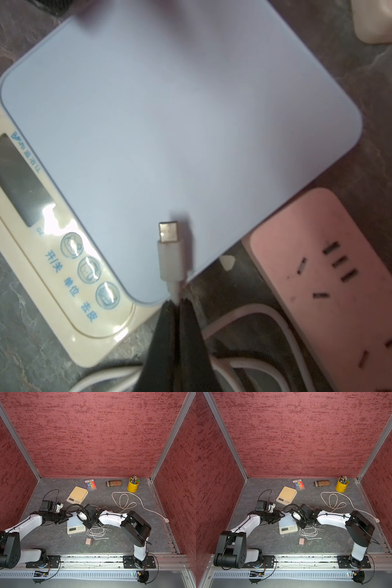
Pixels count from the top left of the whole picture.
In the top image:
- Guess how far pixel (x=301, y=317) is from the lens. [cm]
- I'd say 10.2 centimetres.
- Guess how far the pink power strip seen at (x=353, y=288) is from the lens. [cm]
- I'd say 10.4 centimetres.
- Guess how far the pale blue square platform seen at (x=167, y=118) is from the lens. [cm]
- I'd say 9.7 centimetres.
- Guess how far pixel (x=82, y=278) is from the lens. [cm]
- I'd say 10.5 centimetres.
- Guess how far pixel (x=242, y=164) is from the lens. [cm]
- I'd say 9.8 centimetres.
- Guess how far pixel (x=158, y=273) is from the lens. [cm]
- I'd say 9.4 centimetres.
